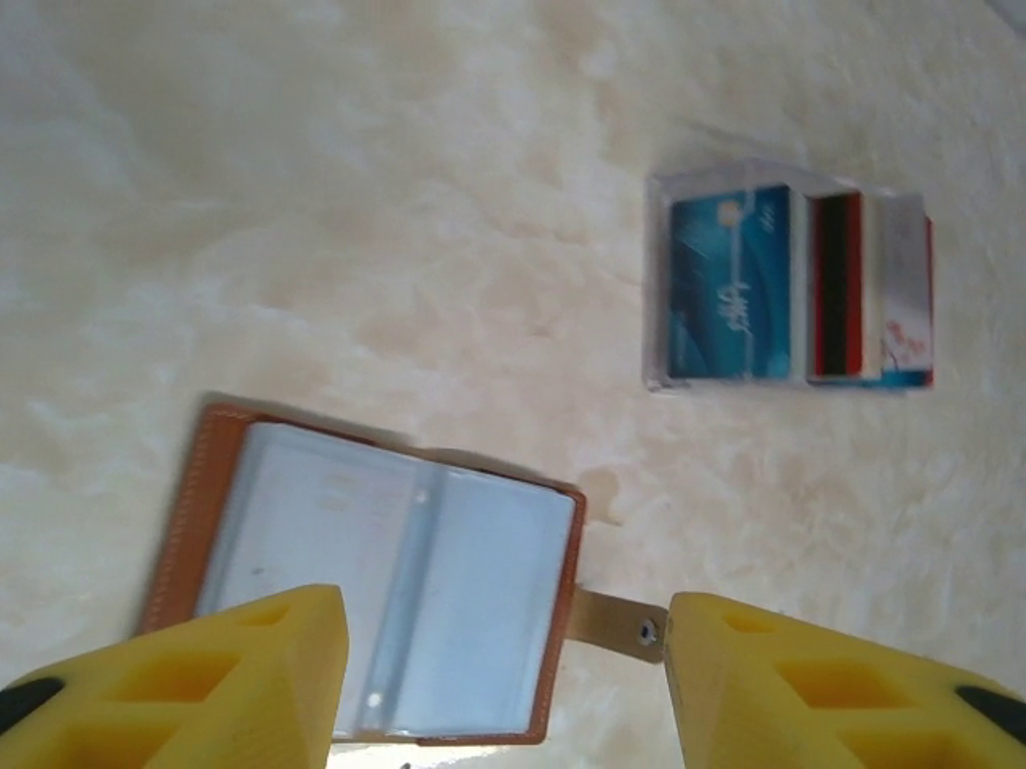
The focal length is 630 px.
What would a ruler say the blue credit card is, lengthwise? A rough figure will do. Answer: Best guess, 84 mm.
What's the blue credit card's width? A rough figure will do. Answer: Probably around 53 mm.
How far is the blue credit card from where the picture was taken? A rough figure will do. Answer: Around 283 mm.
